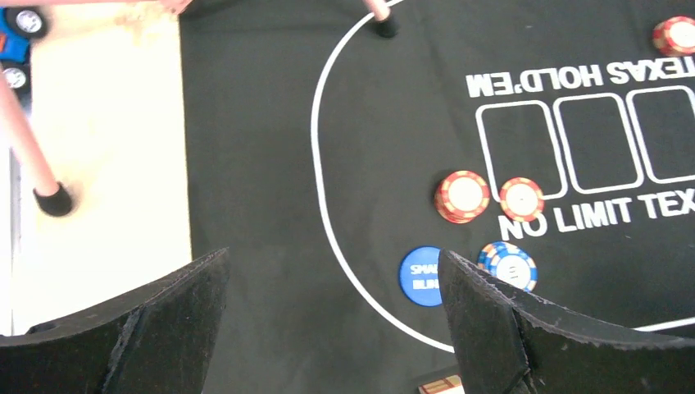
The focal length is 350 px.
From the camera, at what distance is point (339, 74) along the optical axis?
32.0 cm

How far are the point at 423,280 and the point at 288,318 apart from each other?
113 mm

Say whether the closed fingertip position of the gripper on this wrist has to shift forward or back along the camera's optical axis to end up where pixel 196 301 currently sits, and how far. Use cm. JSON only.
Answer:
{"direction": "back", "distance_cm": 3.5}

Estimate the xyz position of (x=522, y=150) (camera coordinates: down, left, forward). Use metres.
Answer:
(-0.045, -0.156, 0.322)

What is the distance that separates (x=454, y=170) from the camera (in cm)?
31.3

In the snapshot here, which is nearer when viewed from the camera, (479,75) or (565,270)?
(565,270)

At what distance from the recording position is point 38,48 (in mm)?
299

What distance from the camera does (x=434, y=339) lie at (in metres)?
0.29

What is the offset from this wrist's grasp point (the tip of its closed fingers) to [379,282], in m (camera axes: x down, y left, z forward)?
(0.044, -0.030, 0.142)

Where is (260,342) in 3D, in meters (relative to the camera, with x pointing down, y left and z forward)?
(0.111, 0.073, 0.274)

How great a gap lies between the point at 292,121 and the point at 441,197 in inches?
5.63

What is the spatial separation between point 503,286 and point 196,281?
3.77 inches

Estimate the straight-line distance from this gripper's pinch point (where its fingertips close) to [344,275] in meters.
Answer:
0.14

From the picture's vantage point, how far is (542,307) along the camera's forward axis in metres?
0.09

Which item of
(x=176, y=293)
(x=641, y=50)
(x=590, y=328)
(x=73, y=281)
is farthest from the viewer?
(x=641, y=50)

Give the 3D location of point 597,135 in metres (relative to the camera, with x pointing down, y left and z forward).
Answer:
(-0.061, -0.233, 0.332)

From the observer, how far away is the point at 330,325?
0.28 meters

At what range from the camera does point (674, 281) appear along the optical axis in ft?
1.03

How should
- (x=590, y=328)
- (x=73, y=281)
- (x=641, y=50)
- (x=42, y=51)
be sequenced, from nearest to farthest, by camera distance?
(x=590, y=328), (x=73, y=281), (x=42, y=51), (x=641, y=50)

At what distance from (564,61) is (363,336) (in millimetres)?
322

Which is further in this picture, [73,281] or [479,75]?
[479,75]

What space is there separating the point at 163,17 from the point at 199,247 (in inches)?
8.28

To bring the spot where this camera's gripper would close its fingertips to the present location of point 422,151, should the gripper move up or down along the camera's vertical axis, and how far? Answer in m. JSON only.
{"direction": "up", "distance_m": 0.067}

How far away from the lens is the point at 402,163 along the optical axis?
1.017ft

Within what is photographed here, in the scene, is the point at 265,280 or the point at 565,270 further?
the point at 565,270

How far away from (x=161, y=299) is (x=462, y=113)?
29.6 centimetres

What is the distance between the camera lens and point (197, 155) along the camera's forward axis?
0.29 meters
